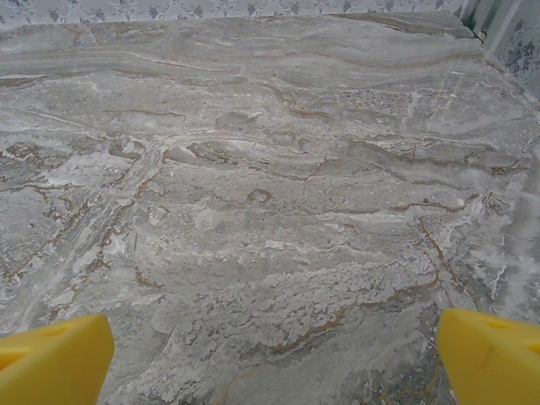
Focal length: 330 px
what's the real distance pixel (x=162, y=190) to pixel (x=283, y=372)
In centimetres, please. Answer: The direct distance between pixel (x=162, y=190) and pixel (x=283, y=372) works out to 12.9 centimeters.
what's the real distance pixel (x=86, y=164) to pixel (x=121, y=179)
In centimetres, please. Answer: The direct distance between pixel (x=86, y=164) and pixel (x=121, y=179) works out to 3.2 centimeters.
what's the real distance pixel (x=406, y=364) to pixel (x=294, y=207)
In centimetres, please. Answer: The direct distance between pixel (x=406, y=364) and pixel (x=294, y=207) works out to 10.0 centimeters.
